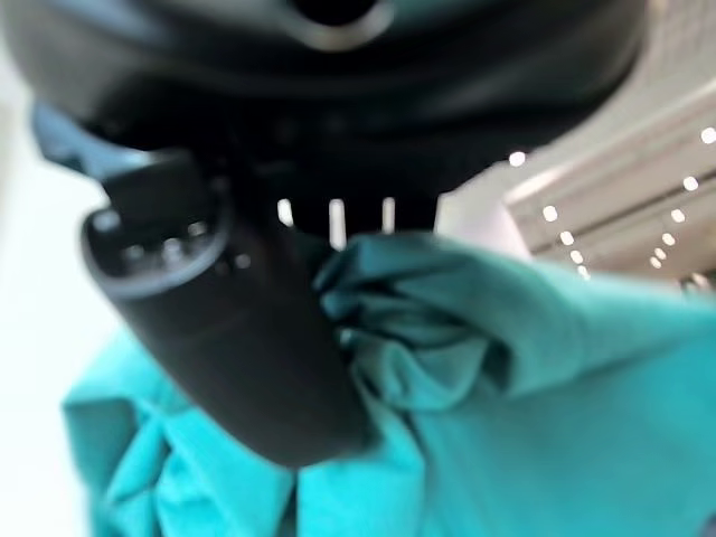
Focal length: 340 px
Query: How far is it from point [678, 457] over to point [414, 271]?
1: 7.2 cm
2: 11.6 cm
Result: 2: 11.6 cm
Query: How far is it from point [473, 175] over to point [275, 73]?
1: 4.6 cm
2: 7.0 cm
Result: 1: 4.6 cm
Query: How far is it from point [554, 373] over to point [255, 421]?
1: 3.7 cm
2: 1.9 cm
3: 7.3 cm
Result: 3: 7.3 cm
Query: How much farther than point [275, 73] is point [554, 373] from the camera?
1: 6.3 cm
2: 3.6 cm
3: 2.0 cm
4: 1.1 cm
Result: 2: 3.6 cm
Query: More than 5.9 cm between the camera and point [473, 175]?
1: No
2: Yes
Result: 2: Yes
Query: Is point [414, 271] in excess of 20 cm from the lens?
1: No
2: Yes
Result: 1: No
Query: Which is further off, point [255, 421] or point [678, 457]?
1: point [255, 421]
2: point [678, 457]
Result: 2: point [678, 457]
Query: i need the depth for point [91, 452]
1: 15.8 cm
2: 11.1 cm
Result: 2: 11.1 cm
